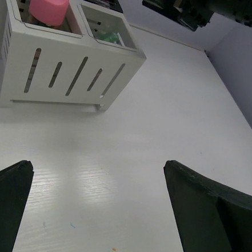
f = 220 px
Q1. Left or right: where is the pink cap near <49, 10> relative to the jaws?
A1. left

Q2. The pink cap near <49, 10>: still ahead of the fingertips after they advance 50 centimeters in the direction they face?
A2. No.

